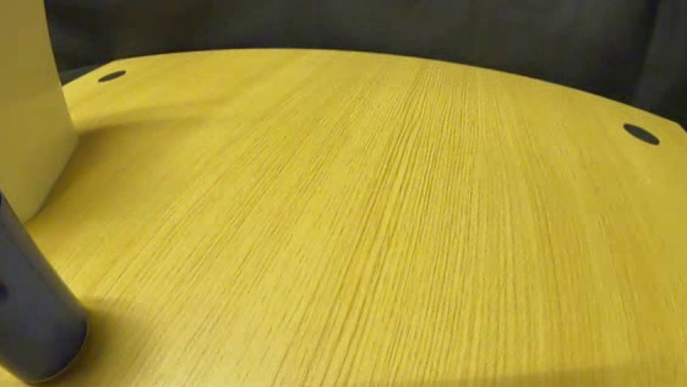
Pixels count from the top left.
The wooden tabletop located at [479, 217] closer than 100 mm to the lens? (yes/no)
no
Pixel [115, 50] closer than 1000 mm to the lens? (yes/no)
yes
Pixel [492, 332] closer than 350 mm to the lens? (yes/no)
yes
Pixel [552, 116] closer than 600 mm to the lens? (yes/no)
yes
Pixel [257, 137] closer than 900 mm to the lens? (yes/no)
yes
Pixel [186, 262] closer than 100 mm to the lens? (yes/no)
no
